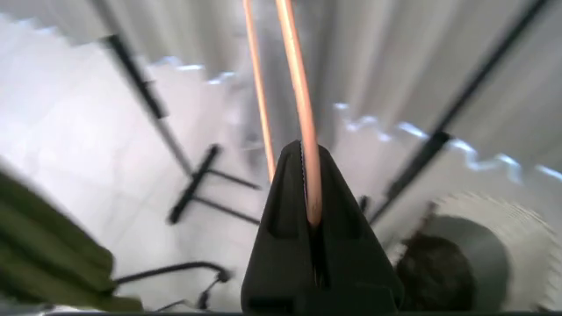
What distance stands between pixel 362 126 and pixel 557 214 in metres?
0.916

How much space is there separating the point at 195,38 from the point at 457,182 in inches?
55.96

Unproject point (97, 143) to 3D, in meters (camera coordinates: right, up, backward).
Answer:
(-0.915, 0.068, -1.417)

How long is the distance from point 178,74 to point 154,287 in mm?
1163

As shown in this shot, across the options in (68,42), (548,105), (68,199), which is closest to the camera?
(548,105)

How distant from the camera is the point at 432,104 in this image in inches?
48.40

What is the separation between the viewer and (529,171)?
4.269ft

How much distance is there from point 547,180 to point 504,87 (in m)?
0.619

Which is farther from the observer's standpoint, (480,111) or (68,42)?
(68,42)

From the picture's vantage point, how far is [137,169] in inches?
52.51

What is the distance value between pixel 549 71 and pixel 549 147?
0.415 m

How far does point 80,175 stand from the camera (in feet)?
4.333

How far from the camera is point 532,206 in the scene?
1226mm

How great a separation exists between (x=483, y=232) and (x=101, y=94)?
1.890 m

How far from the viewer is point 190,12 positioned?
1.269 meters

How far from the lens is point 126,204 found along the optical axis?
4.077ft

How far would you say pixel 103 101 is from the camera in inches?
61.59

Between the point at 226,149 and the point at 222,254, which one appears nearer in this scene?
the point at 222,254

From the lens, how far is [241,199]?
4.088 ft

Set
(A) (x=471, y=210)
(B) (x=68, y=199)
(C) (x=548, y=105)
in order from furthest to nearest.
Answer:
(B) (x=68, y=199) > (C) (x=548, y=105) > (A) (x=471, y=210)

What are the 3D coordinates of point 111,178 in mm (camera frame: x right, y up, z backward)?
(-776, -101, -1310)

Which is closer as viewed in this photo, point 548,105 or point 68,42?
point 548,105

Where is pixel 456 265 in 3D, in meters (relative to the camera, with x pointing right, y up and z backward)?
(0.634, -0.388, -0.995)
